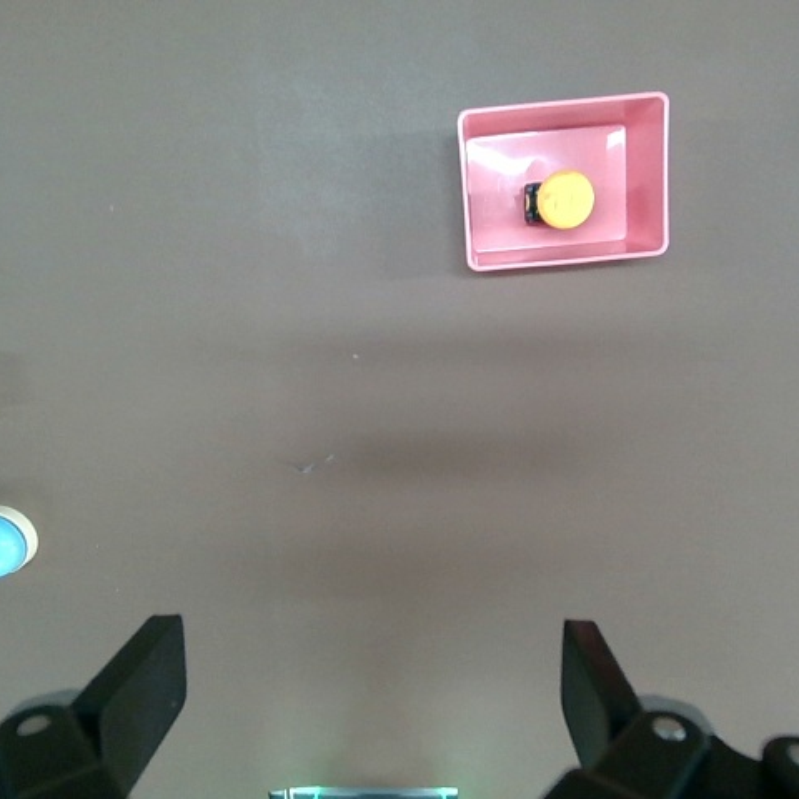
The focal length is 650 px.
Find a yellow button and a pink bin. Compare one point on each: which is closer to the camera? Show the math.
Yellow button: at (563, 198), depth ≈ 43.8 cm
Pink bin: at (491, 185), depth ≈ 51.1 cm
Depths: 43.8 < 51.1
Closer to the camera: yellow button
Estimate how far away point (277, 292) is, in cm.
53.3
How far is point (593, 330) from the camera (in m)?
0.542
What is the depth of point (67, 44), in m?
0.484
